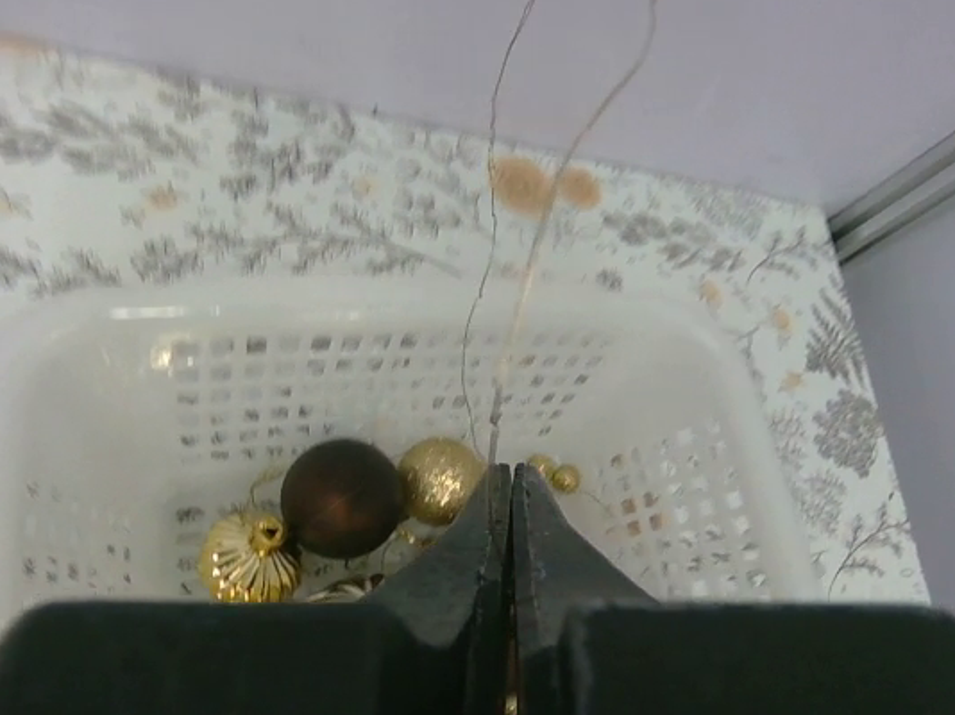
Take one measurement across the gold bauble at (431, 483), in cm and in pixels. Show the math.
Actual size ≈ 3.6 cm
Endpoints: (411, 513), (459, 442)
Size in pixels = √((459 − 411)² + (513 − 442)²) = 86 px
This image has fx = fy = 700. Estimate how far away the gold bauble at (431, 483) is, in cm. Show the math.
Distance from the camera = focal length × actual size / size in pixels = 700 × 3.6 / 86 = 29.3 cm
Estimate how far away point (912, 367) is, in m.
0.489
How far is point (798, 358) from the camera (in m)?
0.460
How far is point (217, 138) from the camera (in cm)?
34.6
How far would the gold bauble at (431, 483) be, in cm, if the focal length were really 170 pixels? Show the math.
Distance from the camera = focal length × actual size / size in pixels = 170 × 3.6 / 86 = 7.1 cm
